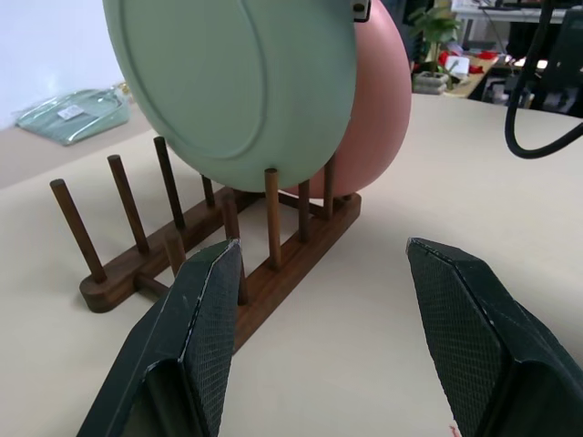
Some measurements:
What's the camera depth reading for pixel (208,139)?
roughly 0.241 meters
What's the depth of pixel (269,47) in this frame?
roughly 0.177 meters
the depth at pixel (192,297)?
roughly 0.069 meters
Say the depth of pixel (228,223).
roughly 0.205 meters
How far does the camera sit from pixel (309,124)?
roughly 0.194 meters
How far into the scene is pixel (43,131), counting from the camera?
roughly 0.518 meters
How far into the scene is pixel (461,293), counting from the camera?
roughly 0.072 meters
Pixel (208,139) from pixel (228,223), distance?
roughly 0.069 meters
